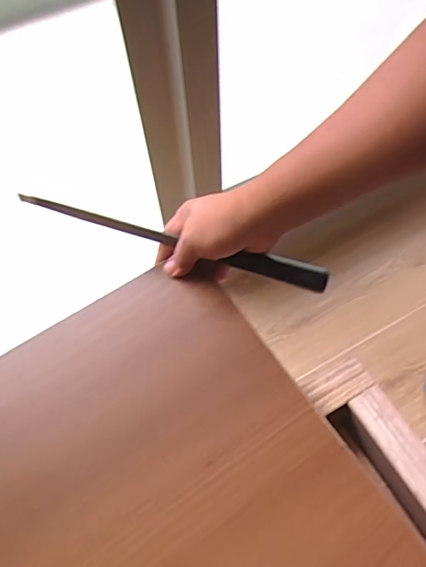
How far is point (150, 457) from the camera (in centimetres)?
40.0

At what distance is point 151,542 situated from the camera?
1.217ft

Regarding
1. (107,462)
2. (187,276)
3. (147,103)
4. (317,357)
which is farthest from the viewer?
(317,357)

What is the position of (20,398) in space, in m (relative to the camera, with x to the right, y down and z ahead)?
(-0.180, 0.107, 0.419)

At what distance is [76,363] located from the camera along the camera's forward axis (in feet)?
1.414

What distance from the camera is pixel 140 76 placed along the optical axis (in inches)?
21.01

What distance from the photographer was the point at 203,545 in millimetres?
370

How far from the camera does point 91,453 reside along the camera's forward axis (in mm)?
401

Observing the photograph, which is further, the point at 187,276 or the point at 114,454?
the point at 187,276

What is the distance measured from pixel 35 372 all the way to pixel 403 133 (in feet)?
1.234

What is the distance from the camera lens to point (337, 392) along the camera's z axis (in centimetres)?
43.8

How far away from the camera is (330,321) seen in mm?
895

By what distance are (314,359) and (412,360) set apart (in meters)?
0.177

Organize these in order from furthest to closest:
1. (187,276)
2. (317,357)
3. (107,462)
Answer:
(317,357)
(187,276)
(107,462)

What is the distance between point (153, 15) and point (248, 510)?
48.7 cm

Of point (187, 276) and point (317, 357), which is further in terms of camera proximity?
point (317, 357)

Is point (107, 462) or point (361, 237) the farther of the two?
point (361, 237)

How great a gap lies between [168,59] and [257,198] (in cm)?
24.2

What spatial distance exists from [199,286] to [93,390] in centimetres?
14.5

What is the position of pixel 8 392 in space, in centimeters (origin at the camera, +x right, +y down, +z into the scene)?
(-19.1, 10.2, 42.1)

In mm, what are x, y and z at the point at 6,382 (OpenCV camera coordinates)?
(-195, 93, 426)

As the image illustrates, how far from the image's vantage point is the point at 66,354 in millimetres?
436

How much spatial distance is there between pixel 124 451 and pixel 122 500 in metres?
0.040
